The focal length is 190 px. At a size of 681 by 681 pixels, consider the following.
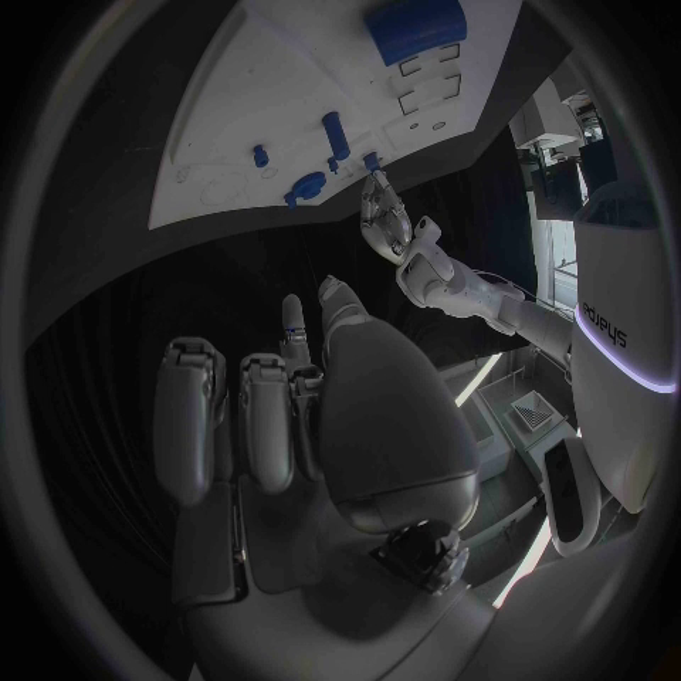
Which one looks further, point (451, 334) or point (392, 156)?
point (451, 334)

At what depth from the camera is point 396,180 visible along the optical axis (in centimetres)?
47.3

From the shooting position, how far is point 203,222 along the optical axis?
225 mm

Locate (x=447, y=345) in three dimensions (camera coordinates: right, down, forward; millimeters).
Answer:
(961, 41, 1472)

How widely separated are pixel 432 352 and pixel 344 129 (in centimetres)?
158.4

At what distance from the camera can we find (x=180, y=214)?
0.169 meters

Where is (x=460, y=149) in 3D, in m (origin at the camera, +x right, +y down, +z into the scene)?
(0.313, -0.382, 0.326)

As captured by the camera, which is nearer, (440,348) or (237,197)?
(237,197)

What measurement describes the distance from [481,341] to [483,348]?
3.21 inches

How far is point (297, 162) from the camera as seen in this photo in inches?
8.05

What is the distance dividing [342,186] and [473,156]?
43.5cm

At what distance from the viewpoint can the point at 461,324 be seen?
1329 millimetres

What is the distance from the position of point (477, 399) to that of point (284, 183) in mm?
3131

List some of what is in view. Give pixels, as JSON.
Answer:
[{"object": "board", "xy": [270, 73]}]

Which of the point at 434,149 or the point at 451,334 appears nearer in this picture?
the point at 434,149

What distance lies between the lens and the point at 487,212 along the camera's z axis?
3.030ft

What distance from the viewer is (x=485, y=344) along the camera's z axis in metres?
1.424

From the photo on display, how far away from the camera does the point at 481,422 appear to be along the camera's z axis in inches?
79.83
